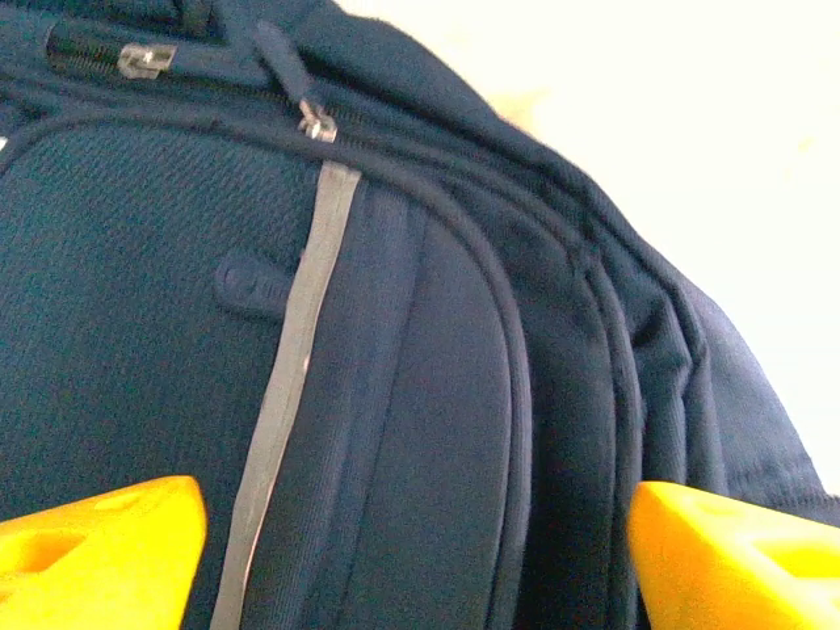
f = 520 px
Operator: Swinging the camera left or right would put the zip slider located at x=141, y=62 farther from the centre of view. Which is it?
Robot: right
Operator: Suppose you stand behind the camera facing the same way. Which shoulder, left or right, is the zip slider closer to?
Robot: left
